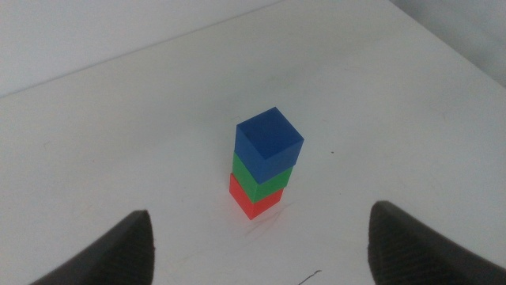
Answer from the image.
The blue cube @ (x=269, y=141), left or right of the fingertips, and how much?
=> right: 1.3 centimeters
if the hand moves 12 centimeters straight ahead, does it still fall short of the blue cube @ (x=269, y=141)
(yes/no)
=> yes
